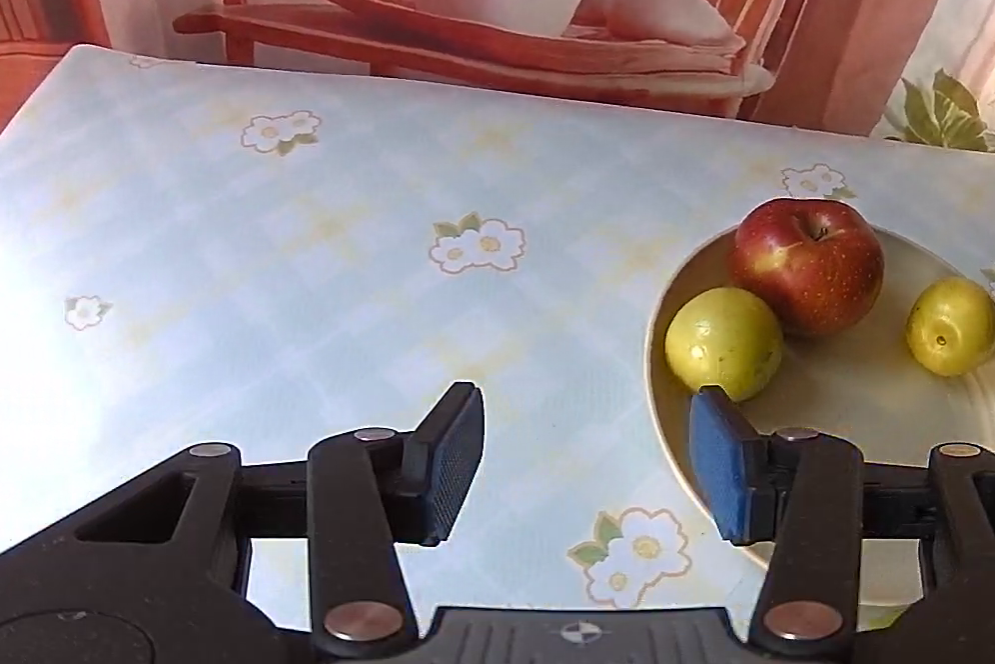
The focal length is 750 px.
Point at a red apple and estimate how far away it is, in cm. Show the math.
Position in the image: (810, 257)
Edge pixels: (753, 211), (869, 310)
Size in the image = √((869 - 753)² + (310 - 211)²) = 153 px
True size ≈ 6.7 cm
Distance from the camera = focal length · true size / size in the image = 750 · 6.7 / 153 = 32.8 cm
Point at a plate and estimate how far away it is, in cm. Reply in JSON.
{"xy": [855, 384], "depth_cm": 32.4}
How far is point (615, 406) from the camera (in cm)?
30.8
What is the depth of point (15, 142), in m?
0.358
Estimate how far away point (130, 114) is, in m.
0.387
